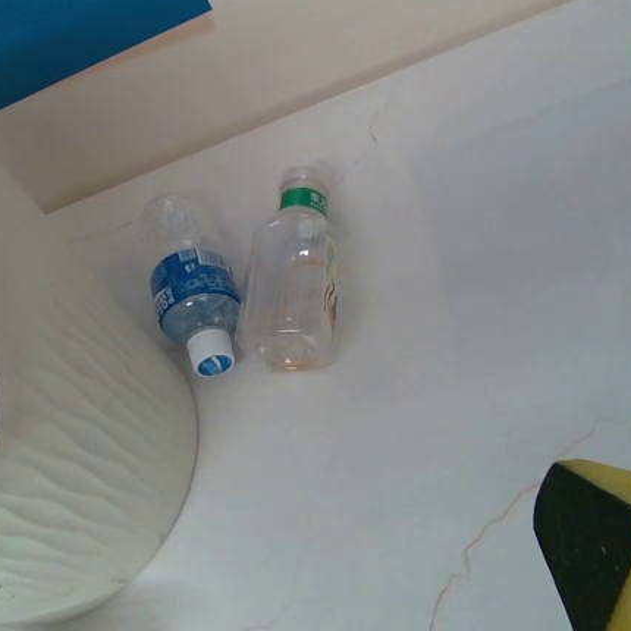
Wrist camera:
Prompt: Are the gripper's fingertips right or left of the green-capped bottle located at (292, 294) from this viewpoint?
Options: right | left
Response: left

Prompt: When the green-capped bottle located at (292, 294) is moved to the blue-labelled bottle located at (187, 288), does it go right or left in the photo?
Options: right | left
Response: left

